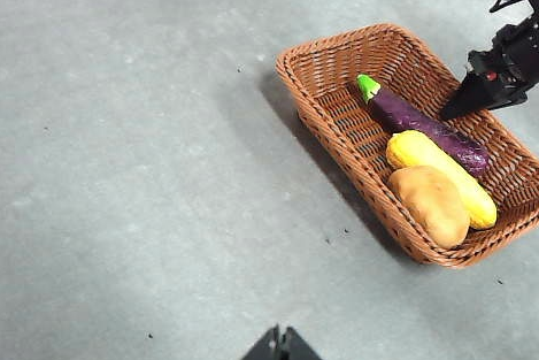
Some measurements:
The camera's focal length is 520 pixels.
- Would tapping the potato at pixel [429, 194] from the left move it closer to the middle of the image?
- No
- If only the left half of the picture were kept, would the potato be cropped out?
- Yes
